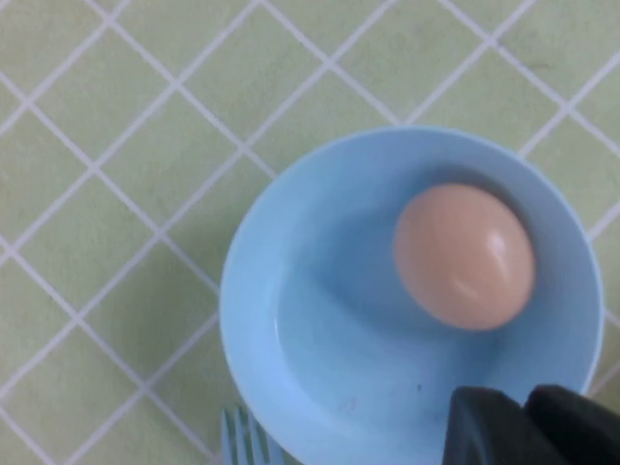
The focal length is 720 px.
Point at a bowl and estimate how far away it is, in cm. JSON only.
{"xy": [322, 341], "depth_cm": 28.5}
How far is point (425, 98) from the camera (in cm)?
29.0
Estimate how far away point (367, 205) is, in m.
0.28
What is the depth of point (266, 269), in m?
0.28
